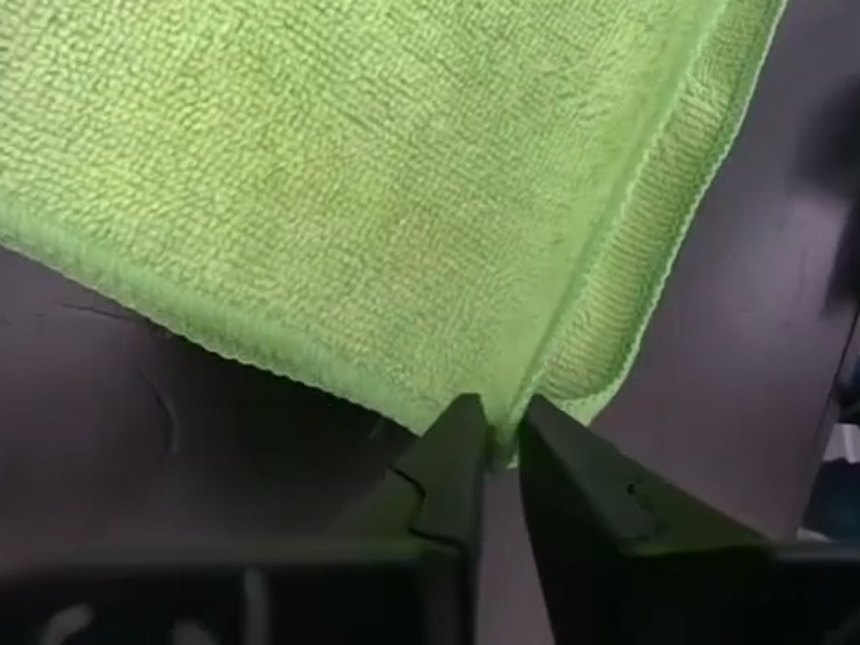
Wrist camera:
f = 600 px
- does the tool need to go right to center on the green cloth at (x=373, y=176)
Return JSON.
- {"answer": false}
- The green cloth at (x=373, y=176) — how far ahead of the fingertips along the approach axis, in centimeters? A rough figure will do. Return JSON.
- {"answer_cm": 2}
